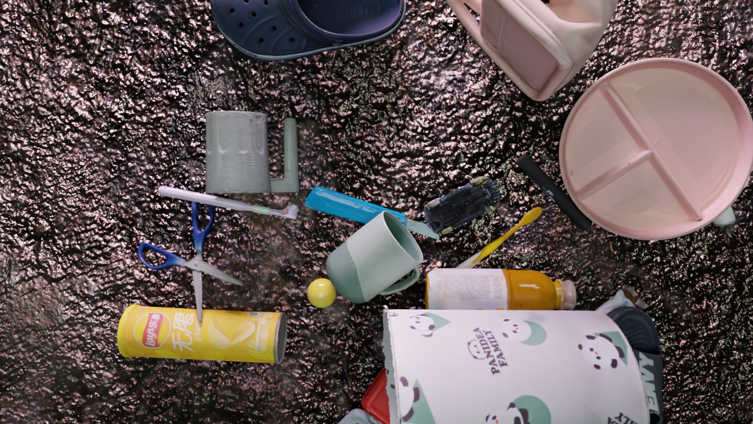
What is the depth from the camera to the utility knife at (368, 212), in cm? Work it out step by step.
Edges: (308, 194), (439, 238)
Actual span across the view ≈ 18.8 cm
Apparent span = √((439 − 308)² + (238 − 194)²) = 138 px
Focal length ≈ 540 px
Distance from the camera = focal length × actual span / apparent span = 540 × 18.8 / 138 = 73.6 cm
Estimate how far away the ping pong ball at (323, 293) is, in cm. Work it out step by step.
Edges: (321, 278), (321, 308)
Actual span across the view ≈ 4.2 cm
Apparent span = 308 − 278 = 30 px
Distance from the camera = focal length × actual span / apparent span = 540 × 4.2 / 30 = 75.6 cm
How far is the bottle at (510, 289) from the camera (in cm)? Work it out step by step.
Edges: (426, 289), (575, 289)
Actual span across the view ≈ 19.4 cm
Apparent span = 575 − 426 = 149 px
Distance from the camera = focal length × actual span / apparent span = 540 × 19.4 / 149 = 70.3 cm
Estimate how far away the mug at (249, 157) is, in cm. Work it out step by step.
Edges: (206, 152), (297, 152)
Actual span across the view ≈ 12.1 cm
Apparent span = 297 − 206 = 91 px
Distance from the camera = focal length × actual span / apparent span = 540 × 12.1 / 91 = 71.8 cm
